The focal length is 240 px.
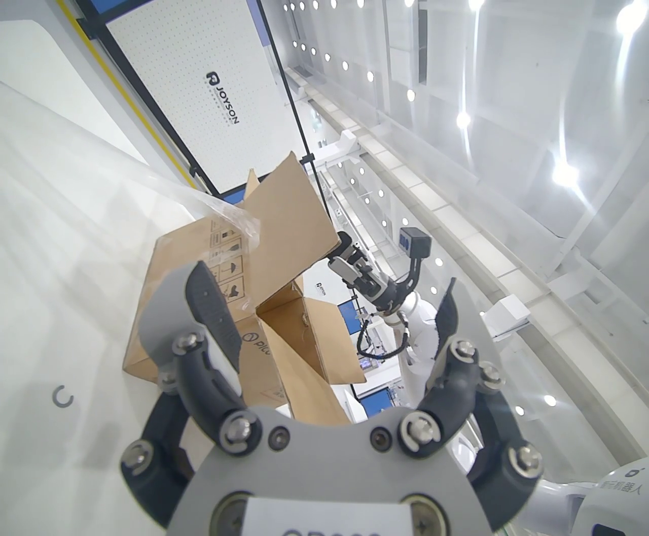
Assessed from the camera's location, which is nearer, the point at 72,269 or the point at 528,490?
the point at 528,490

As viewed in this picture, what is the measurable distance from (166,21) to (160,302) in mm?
2486

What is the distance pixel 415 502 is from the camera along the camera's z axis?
0.160ft

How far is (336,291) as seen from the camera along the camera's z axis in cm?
437.7

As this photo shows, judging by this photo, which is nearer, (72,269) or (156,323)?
(156,323)

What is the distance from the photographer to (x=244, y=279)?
0.938 ft

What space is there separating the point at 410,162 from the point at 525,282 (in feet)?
11.803

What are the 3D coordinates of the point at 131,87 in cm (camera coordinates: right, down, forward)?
(-155.1, -139.9, 173.6)

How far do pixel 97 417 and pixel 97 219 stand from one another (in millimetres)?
238

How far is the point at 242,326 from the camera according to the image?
10.08 inches

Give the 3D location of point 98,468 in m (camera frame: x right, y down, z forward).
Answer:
(-0.201, 0.173, 0.187)

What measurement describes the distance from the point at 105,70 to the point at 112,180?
6.721 feet

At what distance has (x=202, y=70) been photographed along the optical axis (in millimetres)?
1779

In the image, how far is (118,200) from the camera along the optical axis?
1.144ft

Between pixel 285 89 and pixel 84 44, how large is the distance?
138.5cm

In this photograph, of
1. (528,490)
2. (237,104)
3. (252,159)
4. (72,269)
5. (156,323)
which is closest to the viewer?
(528,490)

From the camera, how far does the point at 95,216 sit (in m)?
0.297

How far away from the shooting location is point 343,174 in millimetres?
8034

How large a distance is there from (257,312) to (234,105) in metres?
2.147

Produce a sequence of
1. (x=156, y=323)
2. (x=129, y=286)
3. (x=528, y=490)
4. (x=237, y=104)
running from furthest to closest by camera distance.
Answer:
1. (x=237, y=104)
2. (x=129, y=286)
3. (x=156, y=323)
4. (x=528, y=490)

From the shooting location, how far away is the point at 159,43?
1590mm

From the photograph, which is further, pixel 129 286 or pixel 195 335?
pixel 129 286

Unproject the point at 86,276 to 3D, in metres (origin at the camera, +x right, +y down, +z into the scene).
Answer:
(-0.274, 0.009, 0.256)
